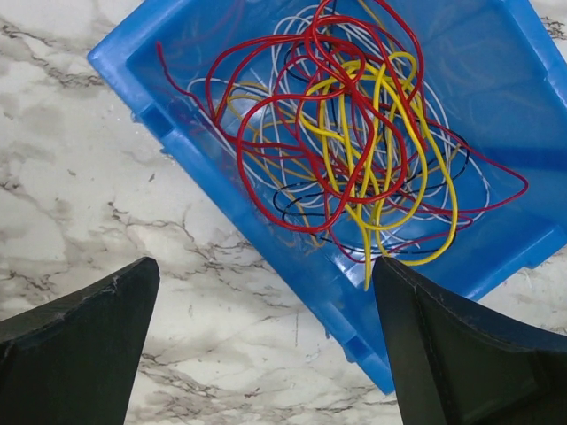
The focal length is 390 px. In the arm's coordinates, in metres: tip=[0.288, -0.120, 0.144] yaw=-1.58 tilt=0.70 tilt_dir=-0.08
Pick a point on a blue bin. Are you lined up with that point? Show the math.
Blue bin: at (518, 108)
Spot straight below the gripper: (266, 252)
Offset right in the picture ≈ 0.124 m
Offset up in the picture ≈ 0.064 m
Picture right, in the arm's axes = (cos(yaw), sin(yaw)) = (cos(-1.58), sin(-1.58)) = (-0.009, -1.000)
Picture up, in the arm's axes = (-sin(yaw), cos(yaw)) = (1.000, -0.009)
Move = offset right * picture right + offset up * picture up = 0.124 * (-0.009, -1.000) + 0.064 * (1.000, -0.009) = (0.063, -0.125) m
New position = tip + move = (0.288, -0.120) + (0.063, -0.125) = (0.351, -0.245) m
Distance to move = sqrt(0.063^2 + (-0.125)^2) = 0.140 m
Lined up (within 0.02 m)? 0.140 >= 0.02, so no
